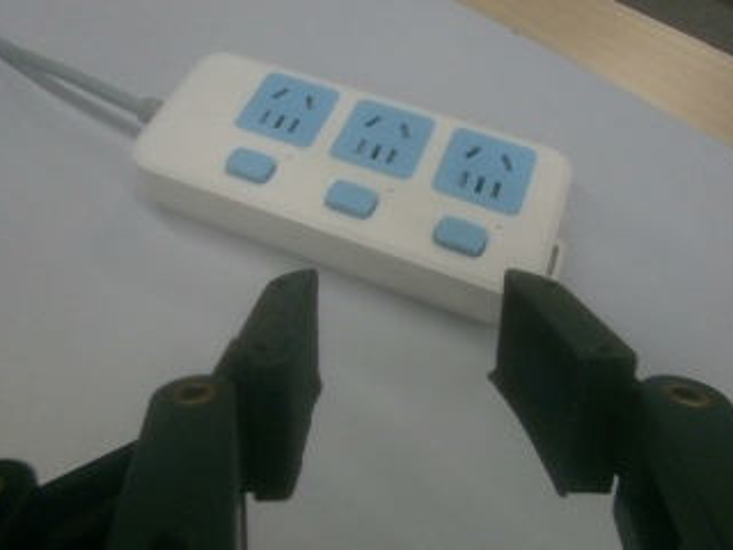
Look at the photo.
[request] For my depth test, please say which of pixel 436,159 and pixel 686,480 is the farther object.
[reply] Pixel 436,159.
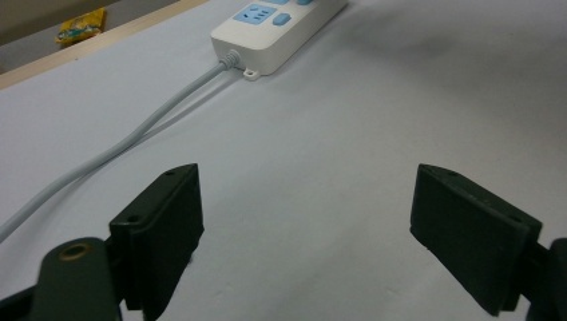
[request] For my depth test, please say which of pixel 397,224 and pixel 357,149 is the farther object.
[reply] Pixel 357,149.
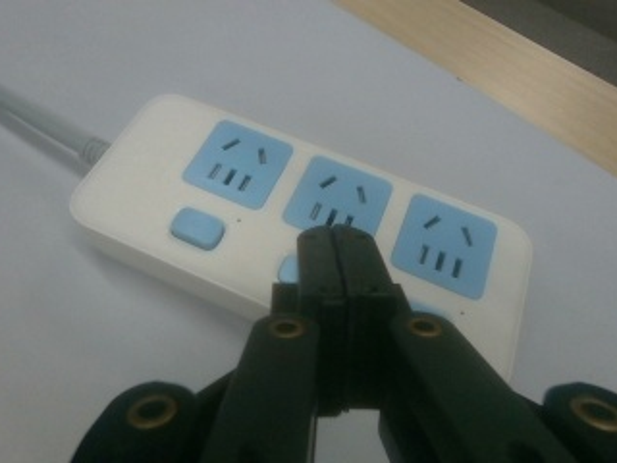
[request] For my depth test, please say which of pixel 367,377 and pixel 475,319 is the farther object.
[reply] Pixel 475,319.
